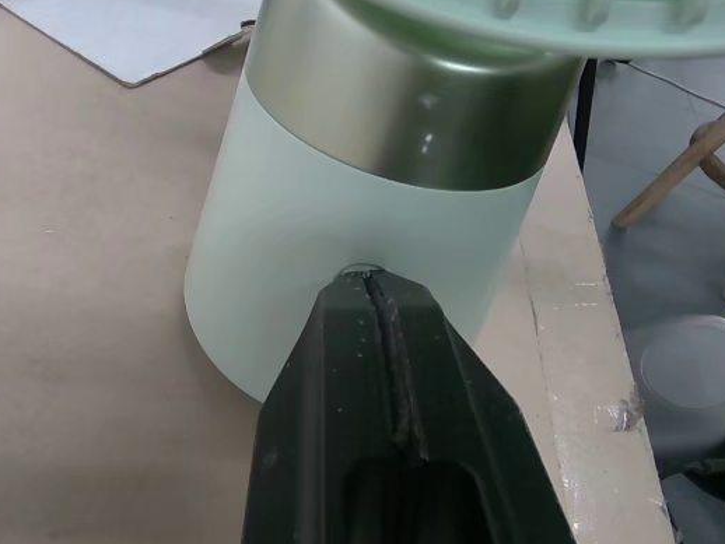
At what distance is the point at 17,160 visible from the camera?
6.63 inches

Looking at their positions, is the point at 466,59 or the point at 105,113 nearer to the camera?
the point at 466,59

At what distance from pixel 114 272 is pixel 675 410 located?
12.12 inches

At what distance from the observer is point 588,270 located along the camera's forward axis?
20.2 centimetres

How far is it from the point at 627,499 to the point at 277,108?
0.435 ft

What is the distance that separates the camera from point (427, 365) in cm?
6.8

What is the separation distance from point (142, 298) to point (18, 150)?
0.239 feet

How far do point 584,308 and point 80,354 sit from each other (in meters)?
0.154

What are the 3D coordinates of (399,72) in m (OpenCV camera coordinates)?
(0.006, -0.030, 0.082)

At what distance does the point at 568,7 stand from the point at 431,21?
16 mm

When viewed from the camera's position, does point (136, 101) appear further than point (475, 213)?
Yes

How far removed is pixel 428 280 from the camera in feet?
0.343

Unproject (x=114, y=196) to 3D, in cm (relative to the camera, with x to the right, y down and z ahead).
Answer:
(-7.8, -2.4, 16.9)

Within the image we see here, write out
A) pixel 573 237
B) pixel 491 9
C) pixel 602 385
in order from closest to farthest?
pixel 491 9 → pixel 602 385 → pixel 573 237

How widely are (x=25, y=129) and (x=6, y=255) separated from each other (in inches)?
2.24

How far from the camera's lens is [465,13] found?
6.4cm

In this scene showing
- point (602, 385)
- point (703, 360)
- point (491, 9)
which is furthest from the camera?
point (703, 360)

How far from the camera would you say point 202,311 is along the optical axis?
12.5cm

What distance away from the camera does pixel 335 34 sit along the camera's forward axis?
0.082 m

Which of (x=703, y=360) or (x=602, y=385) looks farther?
(x=703, y=360)

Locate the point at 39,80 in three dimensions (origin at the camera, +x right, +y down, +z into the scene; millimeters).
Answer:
(-120, -71, 198)

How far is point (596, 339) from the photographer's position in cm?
18.1

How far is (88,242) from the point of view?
0.155 meters
